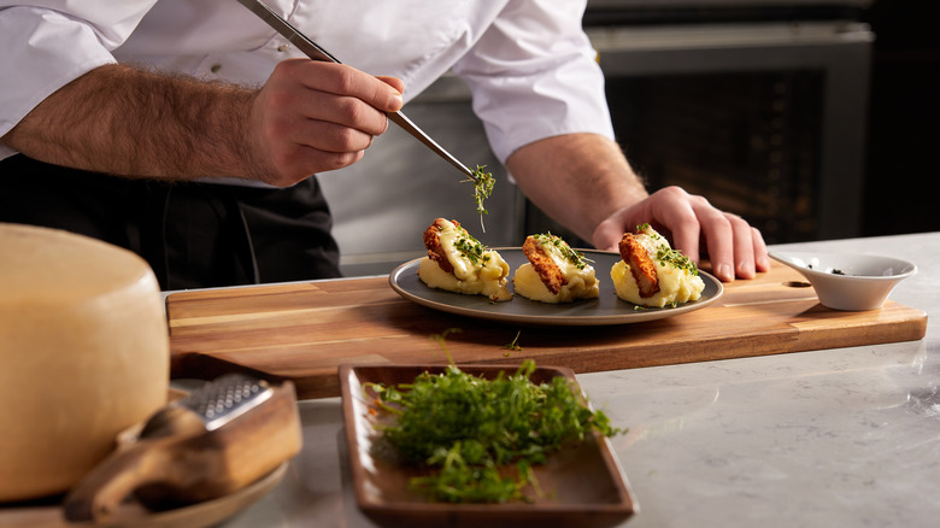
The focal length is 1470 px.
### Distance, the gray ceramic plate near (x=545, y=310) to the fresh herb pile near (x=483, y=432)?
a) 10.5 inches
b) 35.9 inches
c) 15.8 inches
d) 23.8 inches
a

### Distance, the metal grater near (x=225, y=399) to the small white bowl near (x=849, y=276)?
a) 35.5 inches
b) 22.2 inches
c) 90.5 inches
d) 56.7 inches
b

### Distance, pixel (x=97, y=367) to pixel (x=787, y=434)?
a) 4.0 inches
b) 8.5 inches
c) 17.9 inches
c

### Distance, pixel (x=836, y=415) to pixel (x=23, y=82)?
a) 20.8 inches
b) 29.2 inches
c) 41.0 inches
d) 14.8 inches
b

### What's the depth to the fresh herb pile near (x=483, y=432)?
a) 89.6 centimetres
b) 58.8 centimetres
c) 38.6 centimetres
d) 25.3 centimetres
a

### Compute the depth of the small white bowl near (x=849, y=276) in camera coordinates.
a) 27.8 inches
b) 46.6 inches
b

